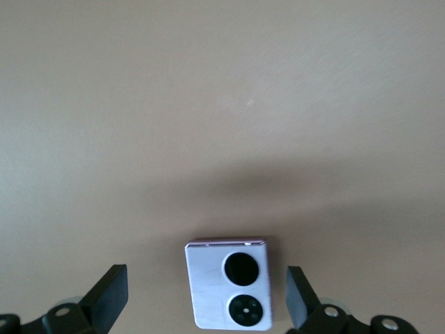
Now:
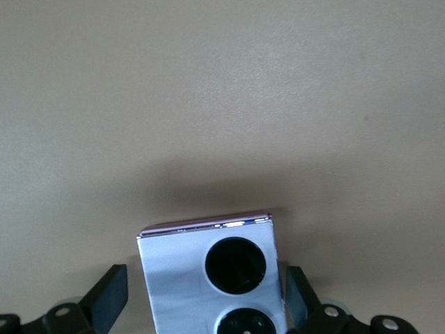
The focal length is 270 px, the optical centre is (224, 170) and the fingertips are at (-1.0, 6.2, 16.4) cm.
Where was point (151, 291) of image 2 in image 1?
[191, 278]
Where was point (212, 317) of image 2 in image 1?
[226, 298]
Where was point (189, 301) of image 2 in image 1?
[213, 287]
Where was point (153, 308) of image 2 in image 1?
[191, 288]
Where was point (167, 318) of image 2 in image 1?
[199, 295]
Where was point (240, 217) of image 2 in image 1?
[245, 240]
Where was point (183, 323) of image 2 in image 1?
[209, 299]
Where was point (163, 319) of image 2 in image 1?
[197, 296]
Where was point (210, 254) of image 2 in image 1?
[227, 261]
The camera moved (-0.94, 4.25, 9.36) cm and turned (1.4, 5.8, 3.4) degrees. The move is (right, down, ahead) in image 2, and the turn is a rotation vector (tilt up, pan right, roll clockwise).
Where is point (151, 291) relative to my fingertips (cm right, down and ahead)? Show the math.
Same point in image 1: (191, 278)
Lens distortion: small
Without the rotation = (191, 278) rotated by (-1.4, -5.8, -3.4) degrees = (169, 290)
Shift in x = 169 − 151 = 18 px
Pixels from centre = 169 − 224 = -55 px
Depth = (focal length × move right − pixels from centre × move ahead) / shift = (270 × (-0.94) − (-55) × 9.36) / 18 = (-253.8 − (-514.8)) / 18 = 261 / 18 = 14.5 cm
Right of the camera = (x − centre x) × depth / focal length = (151 − 224) × 14.5 / 270 = -3.9 cm
Down from the camera = (y − centre y) × depth / focal length = (291 − 170) × 14.5 / 270 = 6.5 cm
Offset = (right, down, depth) − fingertips = (-3.9, 6.5, 14.5) − (-1.0, 6.2, 16.4) = (-2.9, 0.3, -1.9) cm
Would closing now pinch that exact spot? maybe
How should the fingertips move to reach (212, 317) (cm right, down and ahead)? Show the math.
Same point in image 1: (226, 298)
Lens distortion: small, but the point shifts too little to triangulate reliably
Depth by eye ≈ 14.5 cm
Right of the camera = (x − centre x) × depth / focal length = (212 − 224) × 14.5 / 270 = -0.6 cm
Down from the camera = (y − centre y) × depth / focal length = (317 − 170) × 14.5 / 270 = 7.9 cm
Offset = (right, down, depth) − fingertips = (-0.6, 7.9, 14.5) − (-1.0, 6.2, 16.4) = (0.4, 1.7, -1.9) cm
Would closing now pinch that exact spot? maybe
